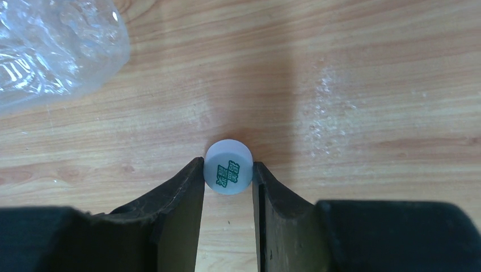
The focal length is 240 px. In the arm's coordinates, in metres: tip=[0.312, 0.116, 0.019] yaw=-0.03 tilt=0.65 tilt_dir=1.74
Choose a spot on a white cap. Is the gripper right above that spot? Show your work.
White cap: pixel (227, 164)
Going straight down, the gripper lands at: (228, 164)
Error right in the image ≈ 0.003 m
Error up in the image ≈ 0.005 m
Image right, in the arm's axes = (cos(yaw), sin(yaw)) = (cos(-0.03), sin(-0.03)) = (1.000, -0.030)
Image up, in the arm's axes = (-sin(yaw), cos(yaw)) = (0.030, 1.000)
Move = error right × image right + error up × image up = 0.003 × (1.000, -0.030) + 0.005 × (0.030, 1.000) = (0.003, 0.005) m
Goal = tip + move = (0.312, 0.116) + (0.003, 0.005) = (0.315, 0.121) m
Length of the move = √(0.003² + 0.005²) = 0.006 m
Lined up (within 0.02 m)? 0.006 < 0.02, so yes
